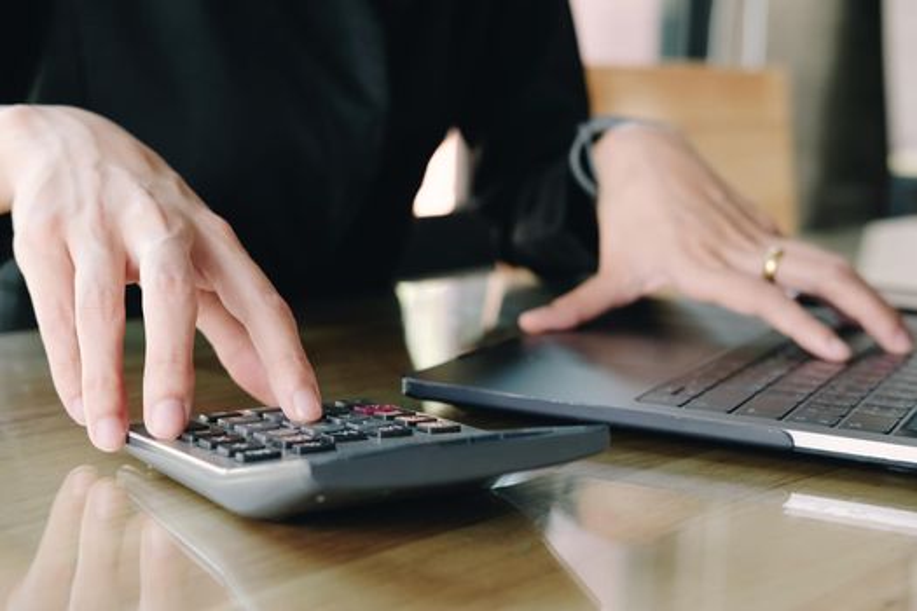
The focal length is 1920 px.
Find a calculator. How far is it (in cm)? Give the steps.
Position in the image: (346, 456)
Opposite edges: (130, 453), (605, 446)
Span in the image = √((605 − 130)² + (453 − 446)²) = 475 px
Real span ≈ 16.5 cm
Distance from the camera = focal length × real span / span in the image = 1920 × 16.5 / 475 = 66.7 cm
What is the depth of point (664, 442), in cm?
79.3
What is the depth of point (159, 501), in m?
0.696
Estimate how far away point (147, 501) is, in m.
0.696
